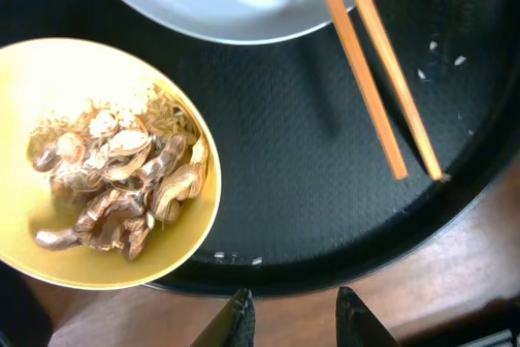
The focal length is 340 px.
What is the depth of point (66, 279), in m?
0.17
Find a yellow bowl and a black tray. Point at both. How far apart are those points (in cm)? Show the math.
Yellow bowl: pixel (41, 71), depth ~ 14.4 cm
Black tray: pixel (319, 216), depth ~ 23.1 cm
Gap in the image plane ~ 14.5 cm
Depth gap = 23.1 - 14.4 = 8.7 cm
Total distance = sqrt(gap in the image plane**2 + depth gap**2) = sqrt(14.5**2 + 8.7**2) = 16.9 cm
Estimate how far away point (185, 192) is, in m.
0.19
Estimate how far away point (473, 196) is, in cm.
22.2
